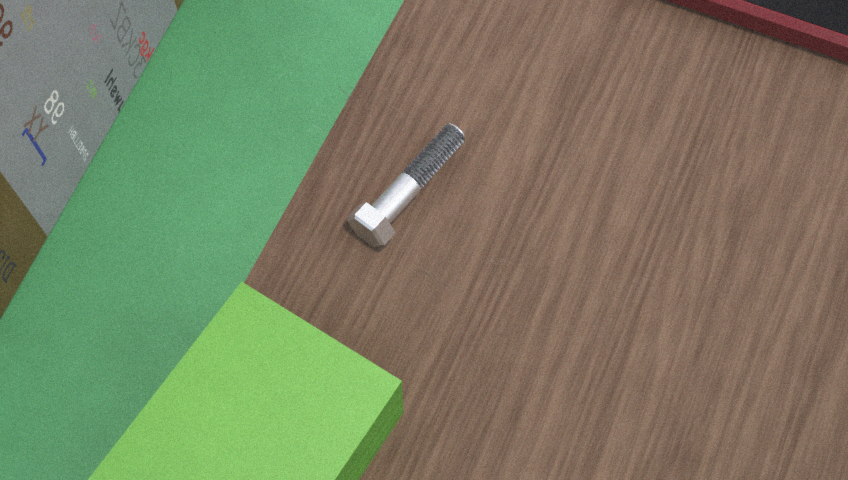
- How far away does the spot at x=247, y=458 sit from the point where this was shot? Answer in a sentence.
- I'd say 0.197 meters.
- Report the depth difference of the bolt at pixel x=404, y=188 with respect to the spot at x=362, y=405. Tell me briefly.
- 0.035 meters behind.
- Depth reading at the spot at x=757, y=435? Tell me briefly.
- 0.221 meters or so.
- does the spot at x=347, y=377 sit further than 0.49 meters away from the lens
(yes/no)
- No
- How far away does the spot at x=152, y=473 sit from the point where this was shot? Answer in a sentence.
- The spot at x=152, y=473 sits about 0.196 meters away.
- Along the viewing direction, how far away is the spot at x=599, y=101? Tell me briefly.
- About 0.255 meters.
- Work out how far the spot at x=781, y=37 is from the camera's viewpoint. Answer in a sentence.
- It's about 0.261 meters away.
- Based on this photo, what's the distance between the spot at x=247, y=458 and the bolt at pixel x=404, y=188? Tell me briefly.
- Around 0.071 meters.
